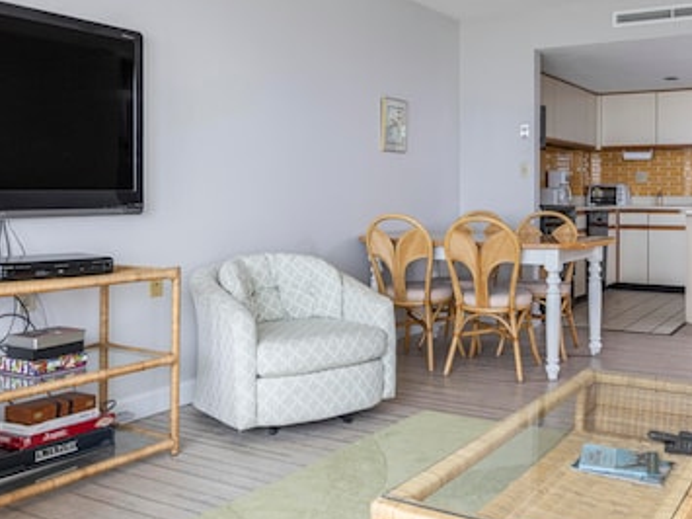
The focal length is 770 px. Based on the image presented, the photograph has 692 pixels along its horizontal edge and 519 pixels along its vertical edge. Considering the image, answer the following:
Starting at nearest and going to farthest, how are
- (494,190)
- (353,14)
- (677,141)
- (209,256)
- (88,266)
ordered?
1. (88,266)
2. (209,256)
3. (353,14)
4. (494,190)
5. (677,141)

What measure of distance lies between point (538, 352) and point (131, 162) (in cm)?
280

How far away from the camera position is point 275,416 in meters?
3.32

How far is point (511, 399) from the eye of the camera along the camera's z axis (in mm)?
3888

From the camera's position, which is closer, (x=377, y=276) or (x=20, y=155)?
(x=20, y=155)

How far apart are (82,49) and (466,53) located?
3469mm

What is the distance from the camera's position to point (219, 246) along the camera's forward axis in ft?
13.3

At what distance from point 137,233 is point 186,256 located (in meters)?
0.31

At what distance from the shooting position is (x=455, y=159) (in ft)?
19.7

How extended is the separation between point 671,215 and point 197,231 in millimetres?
5831

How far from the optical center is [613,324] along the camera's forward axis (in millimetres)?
5952

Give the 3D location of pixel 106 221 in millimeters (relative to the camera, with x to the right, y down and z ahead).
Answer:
(-1026, -172, 3503)

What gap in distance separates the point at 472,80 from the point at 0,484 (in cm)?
440

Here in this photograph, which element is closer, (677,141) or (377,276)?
(377,276)

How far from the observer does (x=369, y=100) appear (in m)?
5.04

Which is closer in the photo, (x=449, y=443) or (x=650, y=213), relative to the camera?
(x=449, y=443)

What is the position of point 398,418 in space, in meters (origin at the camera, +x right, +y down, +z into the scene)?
(0.25, 0.74, 3.62)

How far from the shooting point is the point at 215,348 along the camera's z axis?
3.46 meters

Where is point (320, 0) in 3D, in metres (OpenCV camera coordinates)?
(-0.15, -1.57, 4.61)

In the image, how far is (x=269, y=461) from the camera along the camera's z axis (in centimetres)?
311

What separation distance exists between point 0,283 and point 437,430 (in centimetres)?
181

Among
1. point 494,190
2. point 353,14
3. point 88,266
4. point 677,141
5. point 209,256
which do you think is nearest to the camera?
point 88,266

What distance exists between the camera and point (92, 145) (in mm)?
3345
